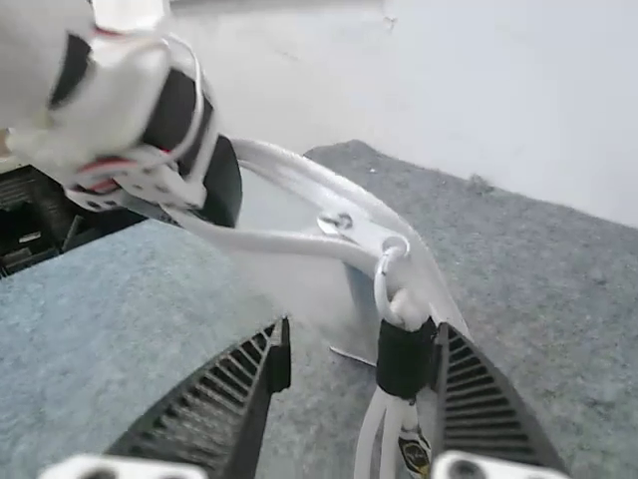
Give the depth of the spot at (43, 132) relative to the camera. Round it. 16 centimetres
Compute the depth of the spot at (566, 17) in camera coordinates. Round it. 41 centimetres
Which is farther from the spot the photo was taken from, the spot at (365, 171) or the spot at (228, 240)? the spot at (365, 171)
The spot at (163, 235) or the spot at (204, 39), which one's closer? the spot at (163, 235)
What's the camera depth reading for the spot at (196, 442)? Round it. 9 centimetres
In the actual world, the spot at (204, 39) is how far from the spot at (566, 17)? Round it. 83 centimetres
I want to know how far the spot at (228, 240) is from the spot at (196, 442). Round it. 10 centimetres
